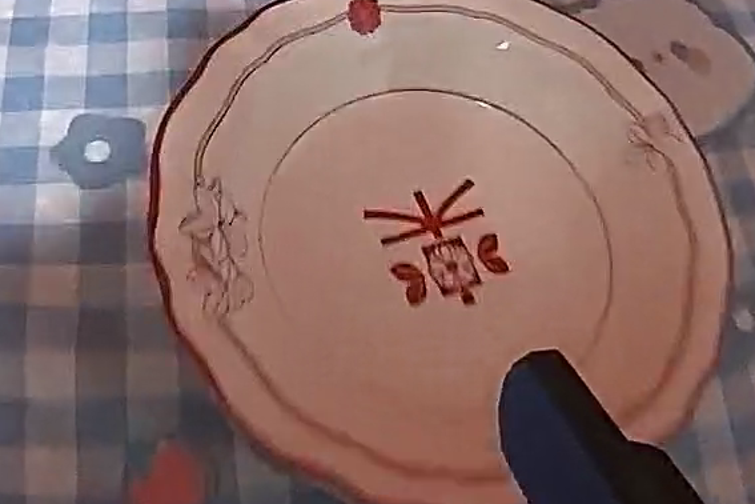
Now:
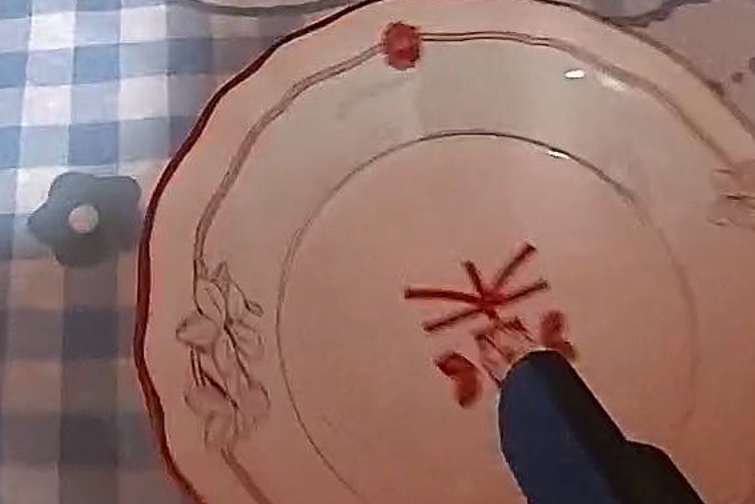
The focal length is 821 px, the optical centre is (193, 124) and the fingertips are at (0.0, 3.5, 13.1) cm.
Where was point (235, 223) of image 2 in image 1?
[226, 148]
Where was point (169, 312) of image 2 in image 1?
[174, 211]
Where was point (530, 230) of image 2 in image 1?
[469, 167]
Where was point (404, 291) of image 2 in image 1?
[364, 211]
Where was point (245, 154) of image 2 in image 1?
[234, 95]
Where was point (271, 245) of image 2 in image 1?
[255, 168]
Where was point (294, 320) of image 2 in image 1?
[274, 229]
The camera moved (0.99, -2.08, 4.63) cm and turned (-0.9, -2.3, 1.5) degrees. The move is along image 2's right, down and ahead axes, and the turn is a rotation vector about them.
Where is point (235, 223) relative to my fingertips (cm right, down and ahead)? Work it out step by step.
Same point in image 1: (226, 148)
Lens distortion: small
Corrected for the turn = (226, 148) rotated by (0.9, 2.3, -1.5) degrees = (260, 134)
Shift in y = 134 - 223 = -89 px
Pixels from centre = 134 - 124 = 10 px
Depth = (focal length · move down - pixels from centre · move ahead) / shift = (821 · (-2.08) - 10 · 4.63) / (-89) = (-1707.68 - 46.3) / (-89) = -1753.98 / (-89) = 19.7 cm
Right of the camera = (x - centre x) · depth / focal length = (235 - 193) · 19.7 / 821 = 1.0 cm
Down from the camera = (y - centre y) · depth / focal length = (223 - 124) · 19.7 / 821 = 2.4 cm
From the fingertips = (right, down, depth) - fingertips = (1.0, 2.4, 19.7) - (0.0, 3.5, 13.1) = (1.0, -1.1, 6.6) cm
Is that point where the fingertips would close? no
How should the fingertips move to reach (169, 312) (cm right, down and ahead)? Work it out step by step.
Same point in image 1: (174, 211)
Lens distortion: small
Corrected for the turn = (174, 211) rotated by (0.9, 2.3, -1.5) degrees = (209, 198)
Shift in y = 198 - 312 = -114 px
Pixels from centre = 198 - 124 = 74 px
Depth = (focal length · move down - pixels from centre · move ahead) / shift = (821 · (-2.08) - 74 · 4.63) / (-114) = (-1707.68 - 342.62) / (-114) = -2050.3 / (-114) = 18.0 cm
Right of the camera = (x - centre x) · depth / focal length = (169 - 193) · 18.0 / 821 = -0.5 cm
Down from the camera = (y - centre y) · depth / focal length = (312 - 124) · 18.0 / 821 = 4.1 cm
From the fingertips = (right, down, depth) - fingertips = (-0.5, 4.1, 18.0) - (0.0, 3.5, 13.1) = (-0.5, 0.6, 4.9) cm
Is that point where the fingertips would close? no
